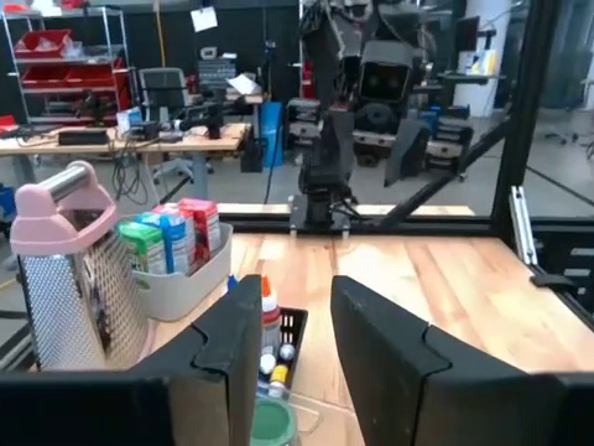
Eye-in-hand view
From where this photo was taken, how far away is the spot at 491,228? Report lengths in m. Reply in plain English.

The picture puts the spot at 491,228 at a depth of 0.85m.

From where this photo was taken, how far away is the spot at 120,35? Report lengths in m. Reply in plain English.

The picture puts the spot at 120,35 at a depth of 4.50m.

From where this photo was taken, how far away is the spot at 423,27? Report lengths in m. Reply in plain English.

The picture puts the spot at 423,27 at a depth of 0.43m.

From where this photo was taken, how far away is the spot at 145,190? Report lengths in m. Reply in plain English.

The picture puts the spot at 145,190 at a depth of 3.50m.

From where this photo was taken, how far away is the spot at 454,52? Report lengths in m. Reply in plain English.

The picture puts the spot at 454,52 at a depth of 4.07m.

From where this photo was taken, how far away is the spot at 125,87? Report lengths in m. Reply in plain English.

The picture puts the spot at 125,87 at a depth of 4.60m.

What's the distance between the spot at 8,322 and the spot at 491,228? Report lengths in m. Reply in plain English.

The real-world distance between the spot at 8,322 and the spot at 491,228 is approximately 2.27m.

